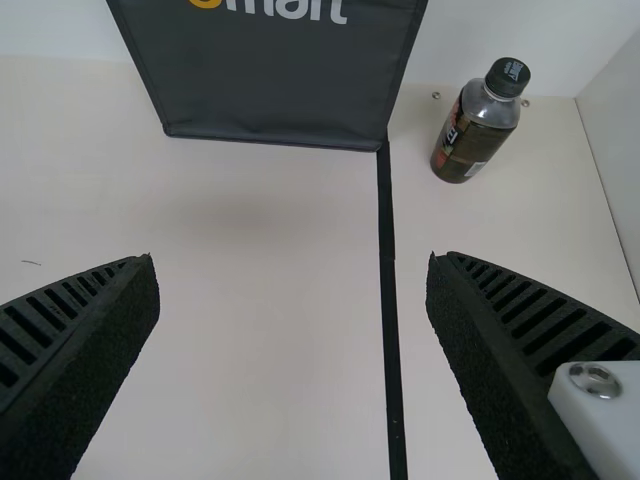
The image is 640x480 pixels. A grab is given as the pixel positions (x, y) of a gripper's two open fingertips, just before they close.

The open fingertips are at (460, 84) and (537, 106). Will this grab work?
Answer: Yes

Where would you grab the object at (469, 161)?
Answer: [[460, 81], [534, 111]]

